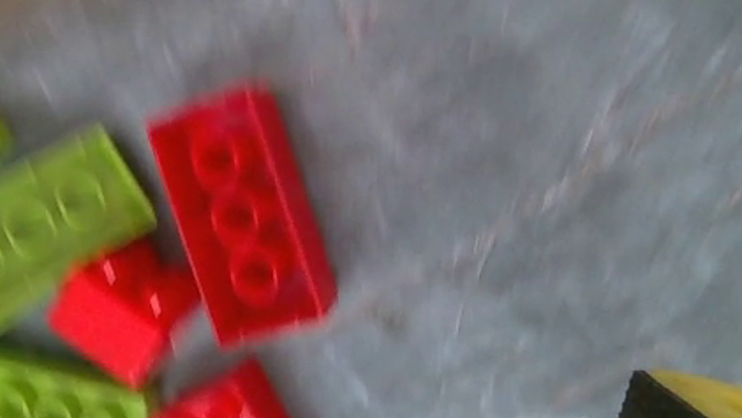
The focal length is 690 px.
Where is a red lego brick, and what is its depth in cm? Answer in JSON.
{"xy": [224, 156], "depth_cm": 18.9}
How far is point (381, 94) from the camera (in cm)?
19.1
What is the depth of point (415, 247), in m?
0.192
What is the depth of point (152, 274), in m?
0.198
